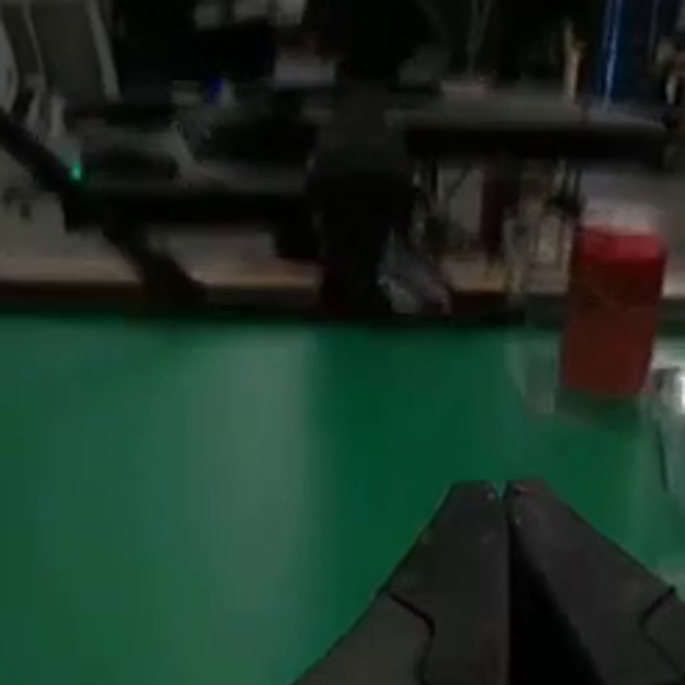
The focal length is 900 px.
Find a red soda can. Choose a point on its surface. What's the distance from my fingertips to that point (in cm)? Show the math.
Where the fingertips would meet: pixel (485, 513), depth ≈ 10.9 cm
Red soda can: pixel (622, 248), depth ≈ 59.9 cm
Forward = object depth - fingertip depth = 59.9 - 10.9 = 49.0 cm
Right of the fingertips ≈ 14.0 cm
Down from the fingertips ≈ -9.4 cm
Distance = √(forward² + right² + down²) = √(49.0² + 14.0² + (-9.4)²) = 51.8 cm
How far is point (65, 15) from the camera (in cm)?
316.2
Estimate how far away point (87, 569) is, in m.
0.425
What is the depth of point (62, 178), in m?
0.718
